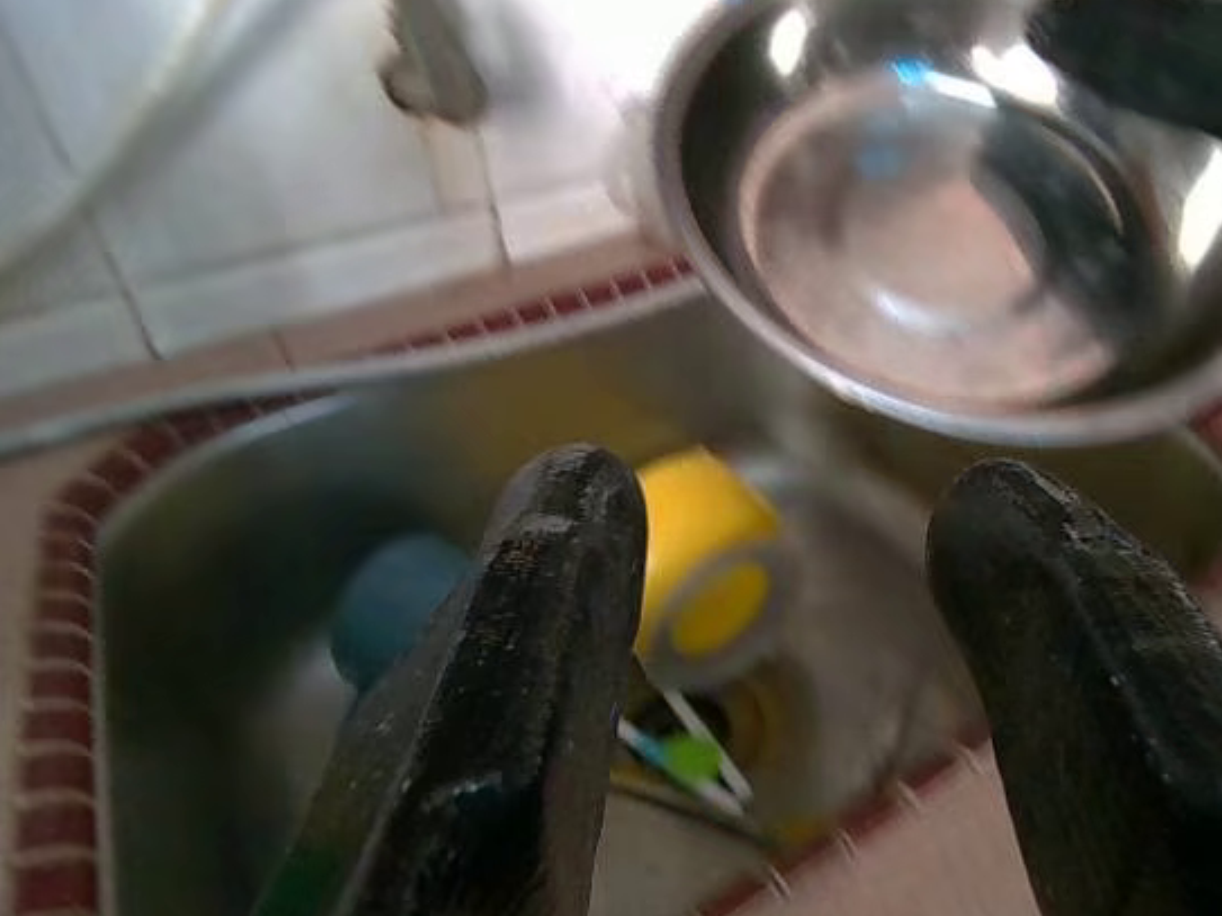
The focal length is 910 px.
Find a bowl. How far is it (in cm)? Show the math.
Position in the image: (1000, 257)
Edges: (732, 2), (1191, 411)
Apparent size = √((1191 - 732)² + (411 - 2)²) = 615 px
Actual size ≈ 15.2 cm
Depth = focal length · actual size / apparent size = 910 · 15.2 / 615 = 22.5 cm
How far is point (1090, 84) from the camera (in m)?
0.230
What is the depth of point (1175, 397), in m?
0.197
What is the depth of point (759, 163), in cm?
24.5
